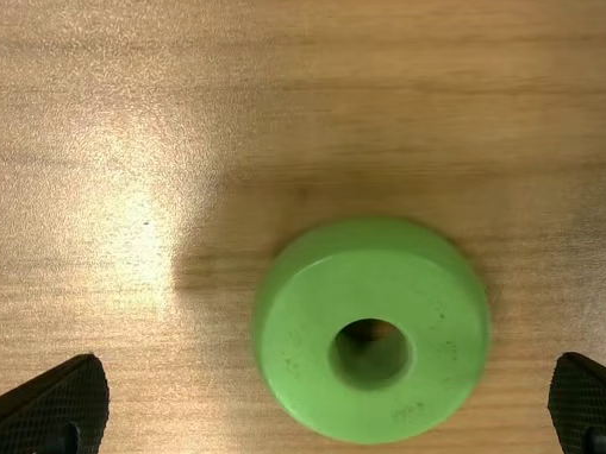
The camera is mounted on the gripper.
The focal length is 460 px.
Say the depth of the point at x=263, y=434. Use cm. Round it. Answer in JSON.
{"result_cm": 13}
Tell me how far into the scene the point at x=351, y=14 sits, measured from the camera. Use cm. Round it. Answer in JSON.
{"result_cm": 10}
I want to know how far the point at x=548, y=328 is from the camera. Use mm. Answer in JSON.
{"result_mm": 116}
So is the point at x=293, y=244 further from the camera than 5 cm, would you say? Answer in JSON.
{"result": true}
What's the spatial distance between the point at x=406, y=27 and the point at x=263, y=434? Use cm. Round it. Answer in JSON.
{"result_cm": 11}
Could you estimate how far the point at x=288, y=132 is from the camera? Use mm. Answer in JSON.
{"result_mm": 104}
